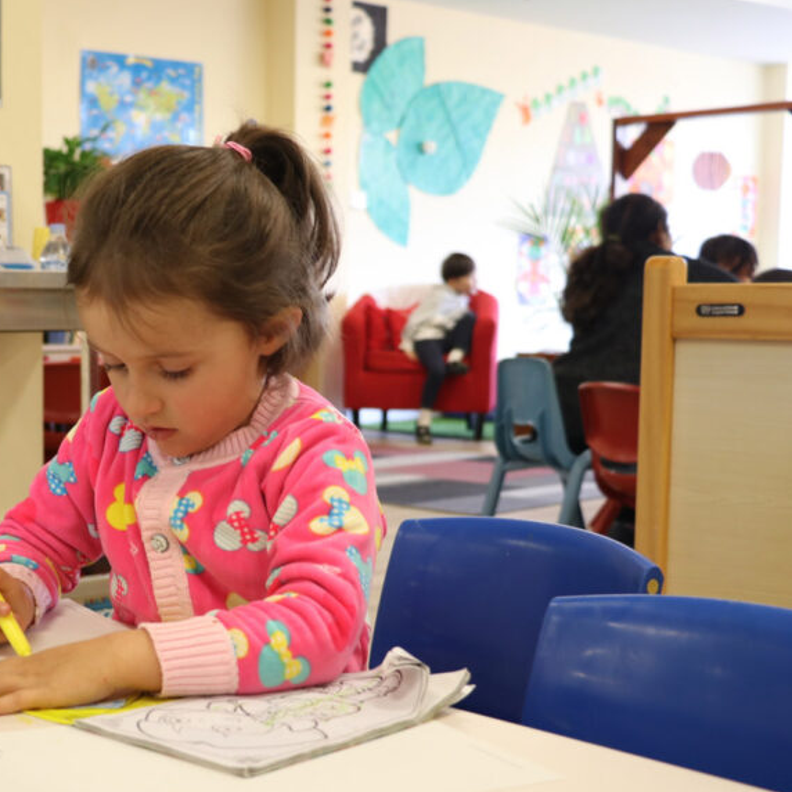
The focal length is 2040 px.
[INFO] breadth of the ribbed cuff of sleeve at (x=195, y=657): 7 centimeters
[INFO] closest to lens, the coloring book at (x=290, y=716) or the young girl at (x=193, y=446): The coloring book
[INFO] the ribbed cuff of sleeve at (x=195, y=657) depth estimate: 120 centimeters
